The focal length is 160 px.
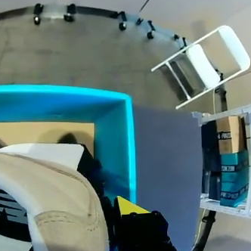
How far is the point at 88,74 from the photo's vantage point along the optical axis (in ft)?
3.816

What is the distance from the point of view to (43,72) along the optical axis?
1.010 meters

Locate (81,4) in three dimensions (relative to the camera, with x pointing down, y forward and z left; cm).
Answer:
(-115.1, 114.3, 35.4)

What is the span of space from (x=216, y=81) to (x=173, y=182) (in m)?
1.210

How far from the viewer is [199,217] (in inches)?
57.85

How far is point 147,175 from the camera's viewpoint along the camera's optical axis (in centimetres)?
33.5

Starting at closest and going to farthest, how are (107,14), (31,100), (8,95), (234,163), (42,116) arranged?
1. (8,95)
2. (31,100)
3. (42,116)
4. (234,163)
5. (107,14)

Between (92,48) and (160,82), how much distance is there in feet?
2.306

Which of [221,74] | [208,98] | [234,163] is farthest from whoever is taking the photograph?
[221,74]

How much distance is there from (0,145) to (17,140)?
0.112 ft

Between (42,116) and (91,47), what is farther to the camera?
(91,47)

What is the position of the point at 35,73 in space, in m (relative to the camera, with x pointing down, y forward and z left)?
(-0.400, 0.981, 0.640)

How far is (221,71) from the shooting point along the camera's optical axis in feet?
6.391

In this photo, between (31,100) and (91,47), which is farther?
(91,47)

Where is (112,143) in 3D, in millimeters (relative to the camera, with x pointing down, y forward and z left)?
(23, 208, 16)

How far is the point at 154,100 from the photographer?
4.600 feet

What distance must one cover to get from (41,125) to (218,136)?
1.286m

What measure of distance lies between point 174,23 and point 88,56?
1.126 meters

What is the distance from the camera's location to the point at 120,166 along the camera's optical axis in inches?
7.31

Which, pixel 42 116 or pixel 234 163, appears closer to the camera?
pixel 42 116

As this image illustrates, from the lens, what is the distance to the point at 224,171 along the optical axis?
1.073 meters

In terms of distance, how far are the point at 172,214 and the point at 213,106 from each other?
1.888 meters

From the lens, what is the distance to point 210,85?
44.67 inches
